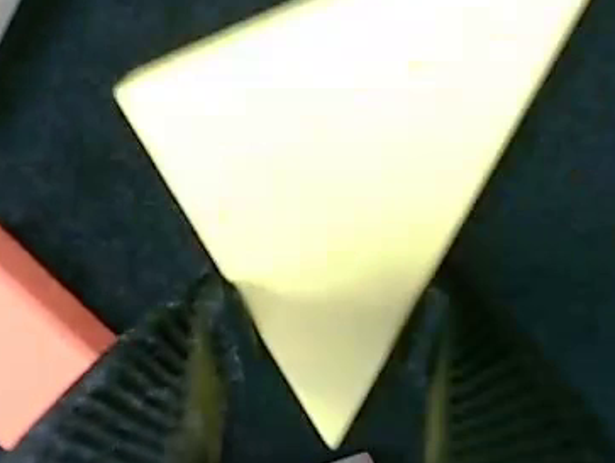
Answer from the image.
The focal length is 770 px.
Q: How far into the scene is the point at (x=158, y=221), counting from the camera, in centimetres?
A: About 11.5 centimetres.
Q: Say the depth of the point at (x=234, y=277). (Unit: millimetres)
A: The depth is 113 millimetres.
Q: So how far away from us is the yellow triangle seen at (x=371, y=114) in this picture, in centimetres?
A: 9.8 centimetres, roughly.
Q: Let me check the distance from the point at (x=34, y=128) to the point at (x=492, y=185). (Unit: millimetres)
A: 65 millimetres
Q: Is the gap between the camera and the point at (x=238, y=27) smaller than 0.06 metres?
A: no
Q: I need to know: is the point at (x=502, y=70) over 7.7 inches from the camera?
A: no
